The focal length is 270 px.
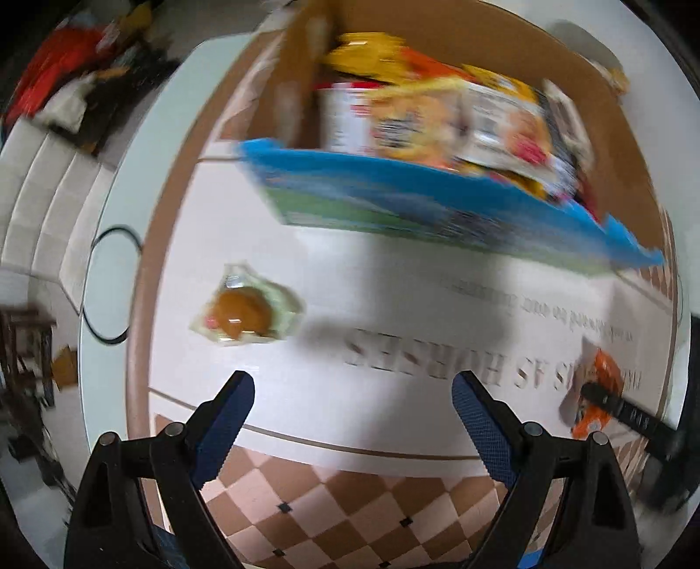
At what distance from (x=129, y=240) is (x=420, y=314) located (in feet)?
0.974

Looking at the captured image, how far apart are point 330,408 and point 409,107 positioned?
253 mm

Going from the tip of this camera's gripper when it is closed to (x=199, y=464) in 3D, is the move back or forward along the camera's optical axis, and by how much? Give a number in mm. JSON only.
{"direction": "back", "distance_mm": 72}

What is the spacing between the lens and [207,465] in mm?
63

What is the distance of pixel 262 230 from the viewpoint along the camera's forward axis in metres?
0.207

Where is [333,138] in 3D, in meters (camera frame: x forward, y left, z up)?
(0.197, 0.017, 0.134)

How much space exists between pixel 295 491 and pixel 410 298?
0.202m

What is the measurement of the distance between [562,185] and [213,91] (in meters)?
0.397

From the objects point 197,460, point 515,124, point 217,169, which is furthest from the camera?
point 217,169

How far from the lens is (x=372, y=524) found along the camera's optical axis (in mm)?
195

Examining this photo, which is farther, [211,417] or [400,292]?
[400,292]

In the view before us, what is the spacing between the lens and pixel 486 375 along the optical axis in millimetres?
209

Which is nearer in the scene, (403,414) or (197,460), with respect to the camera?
(197,460)

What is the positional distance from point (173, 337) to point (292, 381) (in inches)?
4.52

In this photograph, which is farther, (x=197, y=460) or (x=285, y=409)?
(x=285, y=409)

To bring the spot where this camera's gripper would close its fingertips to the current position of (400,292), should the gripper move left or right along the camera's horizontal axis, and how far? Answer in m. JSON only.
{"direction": "right", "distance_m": 0.038}

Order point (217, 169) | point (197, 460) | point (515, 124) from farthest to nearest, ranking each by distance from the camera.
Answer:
point (217, 169) > point (515, 124) > point (197, 460)

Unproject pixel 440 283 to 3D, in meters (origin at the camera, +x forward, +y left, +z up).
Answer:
(0.211, -0.072, 0.011)

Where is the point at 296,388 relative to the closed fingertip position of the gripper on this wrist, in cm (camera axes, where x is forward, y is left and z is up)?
(7.0, 4.4, -3.7)

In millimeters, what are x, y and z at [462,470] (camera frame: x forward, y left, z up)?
(202, -105, -165)

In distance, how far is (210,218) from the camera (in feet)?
0.675

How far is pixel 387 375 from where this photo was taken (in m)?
0.205

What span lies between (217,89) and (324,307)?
291 mm

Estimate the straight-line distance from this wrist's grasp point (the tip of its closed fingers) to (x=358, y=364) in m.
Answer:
0.076

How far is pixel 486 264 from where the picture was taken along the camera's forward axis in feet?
0.703

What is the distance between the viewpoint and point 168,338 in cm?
19.6

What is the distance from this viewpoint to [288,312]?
0.202 metres
